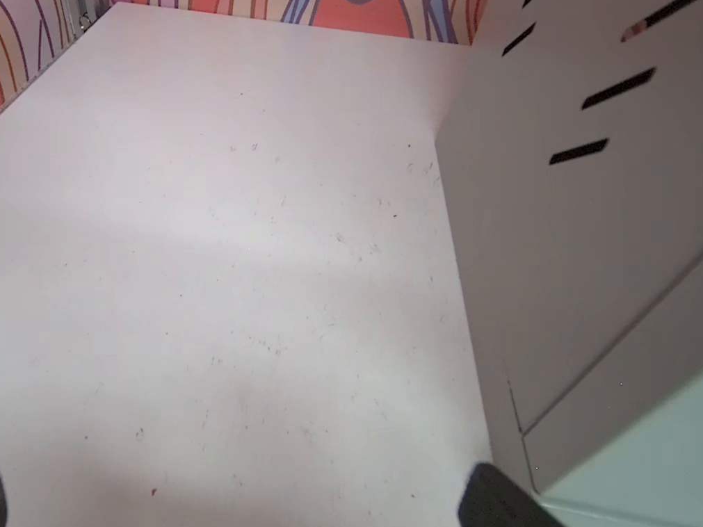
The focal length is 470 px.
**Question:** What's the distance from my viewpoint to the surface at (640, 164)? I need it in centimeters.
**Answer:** That's 13.7cm.

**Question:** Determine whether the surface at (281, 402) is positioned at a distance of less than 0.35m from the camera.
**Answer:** yes

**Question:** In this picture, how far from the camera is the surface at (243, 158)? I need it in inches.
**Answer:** Maybe 10.8in.

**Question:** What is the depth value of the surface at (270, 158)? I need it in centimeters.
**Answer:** It's about 27.9cm away.

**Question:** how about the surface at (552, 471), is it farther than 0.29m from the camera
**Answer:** no

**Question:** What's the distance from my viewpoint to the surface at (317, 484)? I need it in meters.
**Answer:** About 0.167m from the camera.

